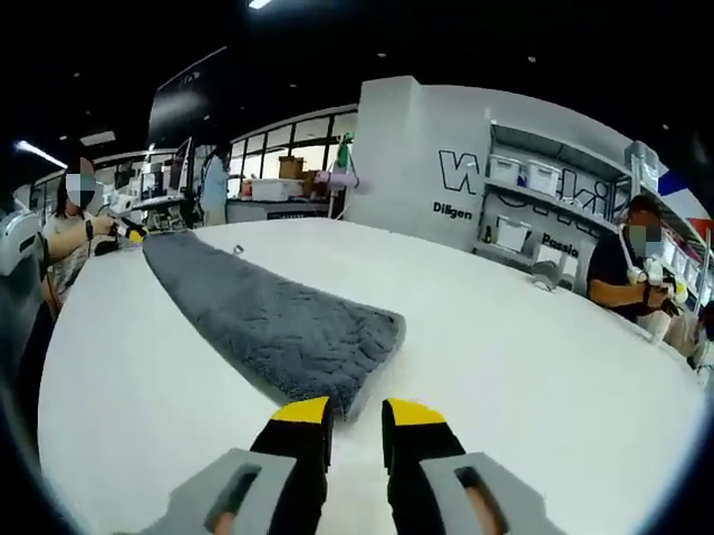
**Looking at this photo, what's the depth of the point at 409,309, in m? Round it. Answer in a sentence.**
From the viewpoint of this photo, the point at 409,309 is 0.35 meters away.

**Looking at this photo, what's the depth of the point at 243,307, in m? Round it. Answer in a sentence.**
From the viewpoint of this photo, the point at 243,307 is 0.25 meters away.

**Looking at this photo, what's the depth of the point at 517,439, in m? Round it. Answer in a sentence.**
From the viewpoint of this photo, the point at 517,439 is 0.13 meters away.

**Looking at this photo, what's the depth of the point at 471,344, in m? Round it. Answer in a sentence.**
From the viewpoint of this photo, the point at 471,344 is 0.27 meters away.

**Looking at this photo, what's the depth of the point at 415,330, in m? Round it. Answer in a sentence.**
From the viewpoint of this photo, the point at 415,330 is 0.29 meters away.

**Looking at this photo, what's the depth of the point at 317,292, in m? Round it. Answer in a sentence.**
From the viewpoint of this photo, the point at 317,292 is 0.30 meters away.

